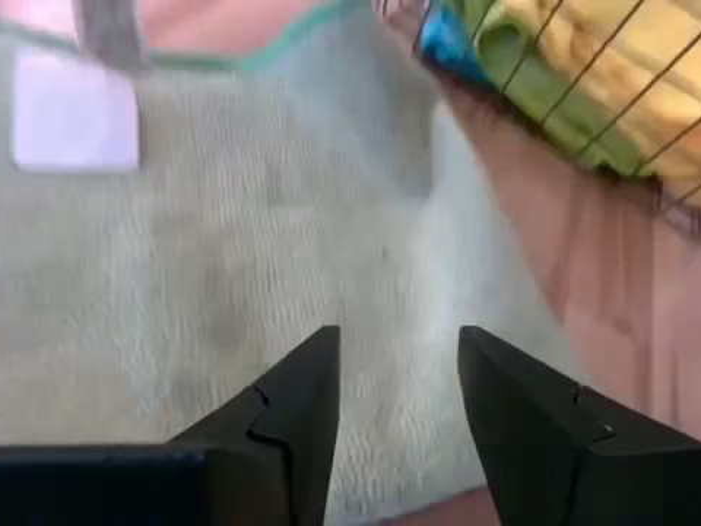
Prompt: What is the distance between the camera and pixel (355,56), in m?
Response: 0.225 metres.

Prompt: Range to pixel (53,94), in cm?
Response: 18.3 centimetres.

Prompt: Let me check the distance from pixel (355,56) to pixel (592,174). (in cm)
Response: 15.5 centimetres.

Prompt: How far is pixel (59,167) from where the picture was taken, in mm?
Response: 166 millimetres.

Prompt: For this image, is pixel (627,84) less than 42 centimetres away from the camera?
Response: Yes.

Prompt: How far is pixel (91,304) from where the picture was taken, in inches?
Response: 5.6 inches.

